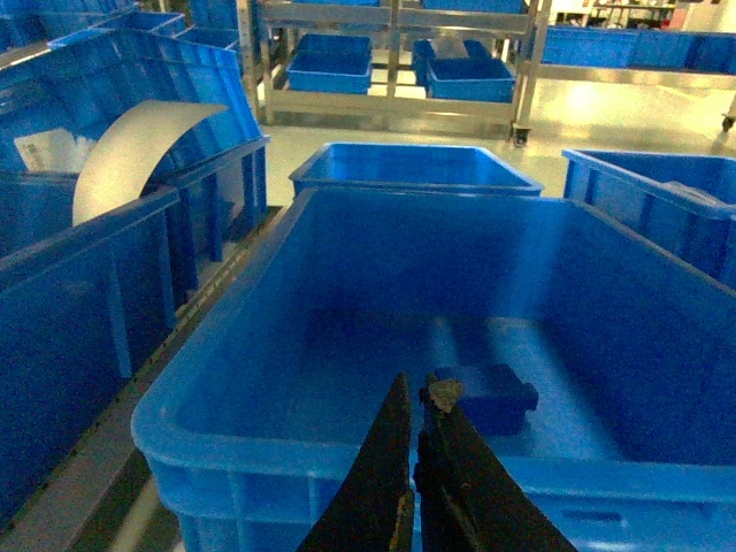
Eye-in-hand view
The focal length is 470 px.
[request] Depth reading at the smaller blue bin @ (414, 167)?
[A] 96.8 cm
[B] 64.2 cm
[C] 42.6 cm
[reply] [A] 96.8 cm
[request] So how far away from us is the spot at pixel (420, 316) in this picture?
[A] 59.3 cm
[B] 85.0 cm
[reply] [A] 59.3 cm
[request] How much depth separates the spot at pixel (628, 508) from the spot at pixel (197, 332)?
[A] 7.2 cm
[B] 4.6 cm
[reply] [A] 7.2 cm
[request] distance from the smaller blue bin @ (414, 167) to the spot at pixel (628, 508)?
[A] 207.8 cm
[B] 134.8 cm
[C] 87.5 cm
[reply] [C] 87.5 cm
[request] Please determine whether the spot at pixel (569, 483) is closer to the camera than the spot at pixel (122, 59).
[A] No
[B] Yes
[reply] [B] Yes
